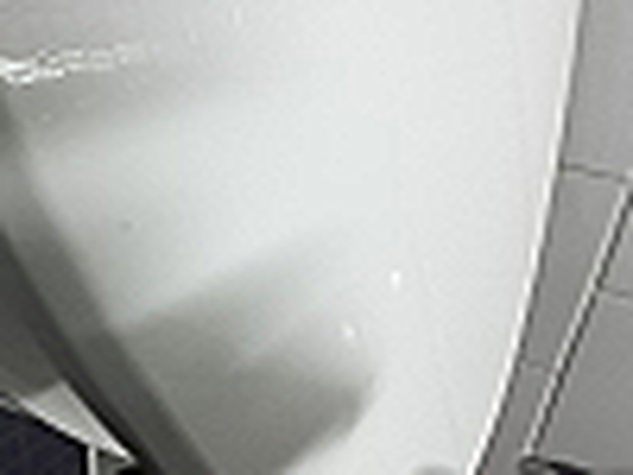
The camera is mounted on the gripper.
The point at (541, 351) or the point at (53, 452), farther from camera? The point at (53, 452)
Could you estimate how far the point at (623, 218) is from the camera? 442 millimeters
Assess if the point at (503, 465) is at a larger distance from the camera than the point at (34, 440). Nope
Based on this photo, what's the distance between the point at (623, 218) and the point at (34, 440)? 777 millimeters
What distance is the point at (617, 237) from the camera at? 446 millimeters
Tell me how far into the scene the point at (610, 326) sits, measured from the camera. 465 millimeters
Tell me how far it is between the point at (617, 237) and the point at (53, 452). 796 millimeters
